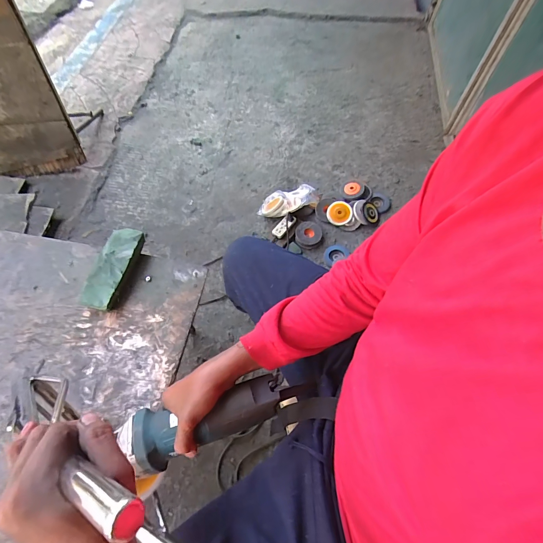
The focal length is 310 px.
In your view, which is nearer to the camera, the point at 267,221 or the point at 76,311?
the point at 76,311

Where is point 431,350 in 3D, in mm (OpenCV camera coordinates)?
(119, 59, 233)

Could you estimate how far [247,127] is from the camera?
1488mm

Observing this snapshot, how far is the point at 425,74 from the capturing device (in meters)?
1.735

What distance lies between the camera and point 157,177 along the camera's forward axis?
1.328 metres

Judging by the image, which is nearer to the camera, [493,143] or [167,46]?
[493,143]

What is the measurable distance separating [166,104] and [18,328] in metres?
1.320

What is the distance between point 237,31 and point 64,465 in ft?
7.480

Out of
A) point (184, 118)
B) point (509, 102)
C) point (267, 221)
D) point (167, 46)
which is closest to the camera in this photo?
point (509, 102)

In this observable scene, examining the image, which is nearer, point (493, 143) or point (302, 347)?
point (493, 143)

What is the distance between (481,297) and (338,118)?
153.6 cm

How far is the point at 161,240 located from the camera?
1.201 metres

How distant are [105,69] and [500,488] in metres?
2.123

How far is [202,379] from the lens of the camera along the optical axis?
0.399m

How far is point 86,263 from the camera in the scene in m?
0.664

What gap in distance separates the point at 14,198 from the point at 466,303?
146.3 centimetres

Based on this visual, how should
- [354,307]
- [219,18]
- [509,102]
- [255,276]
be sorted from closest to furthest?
1. [509,102]
2. [354,307]
3. [255,276]
4. [219,18]

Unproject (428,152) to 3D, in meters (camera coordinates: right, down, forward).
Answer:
(0.707, -0.536, 1.411)

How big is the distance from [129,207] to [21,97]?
1.599 ft

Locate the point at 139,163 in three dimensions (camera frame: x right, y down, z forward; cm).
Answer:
(-57.8, -47.2, 136.4)

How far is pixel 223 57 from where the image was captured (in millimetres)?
1757

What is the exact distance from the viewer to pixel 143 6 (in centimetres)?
192.3

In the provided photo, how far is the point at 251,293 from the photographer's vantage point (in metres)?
0.582
